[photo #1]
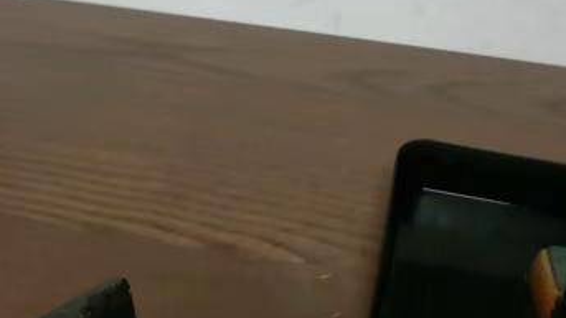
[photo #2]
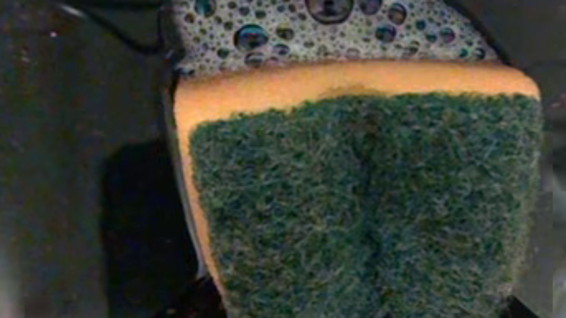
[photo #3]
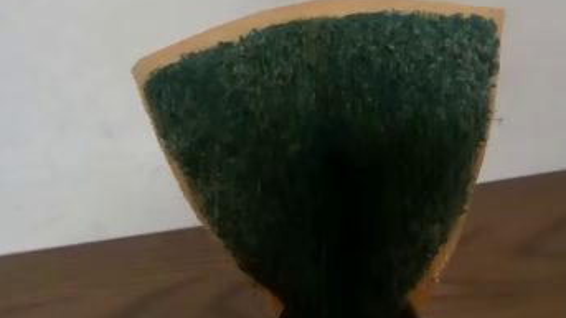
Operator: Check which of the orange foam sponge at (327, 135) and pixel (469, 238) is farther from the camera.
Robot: Pixel (469, 238).
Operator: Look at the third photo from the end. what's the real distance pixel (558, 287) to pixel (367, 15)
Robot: 15.3 in.
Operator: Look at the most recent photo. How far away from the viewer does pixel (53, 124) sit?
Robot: 19.0 in.
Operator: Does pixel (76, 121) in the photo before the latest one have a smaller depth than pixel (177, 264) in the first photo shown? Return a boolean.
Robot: True
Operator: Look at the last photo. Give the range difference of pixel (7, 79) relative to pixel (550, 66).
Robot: -2.8 in.
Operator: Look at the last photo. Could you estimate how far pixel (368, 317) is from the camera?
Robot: 3.1 in.
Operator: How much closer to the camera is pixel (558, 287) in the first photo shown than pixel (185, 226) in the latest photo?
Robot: 12.3 in.
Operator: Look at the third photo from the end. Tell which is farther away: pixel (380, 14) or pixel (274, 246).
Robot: Pixel (380, 14).
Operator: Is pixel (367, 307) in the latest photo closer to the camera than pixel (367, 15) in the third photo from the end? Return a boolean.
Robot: True
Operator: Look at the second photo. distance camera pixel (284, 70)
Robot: 3.1 in.
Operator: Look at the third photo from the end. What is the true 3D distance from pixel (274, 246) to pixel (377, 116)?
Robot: 7.1 in.
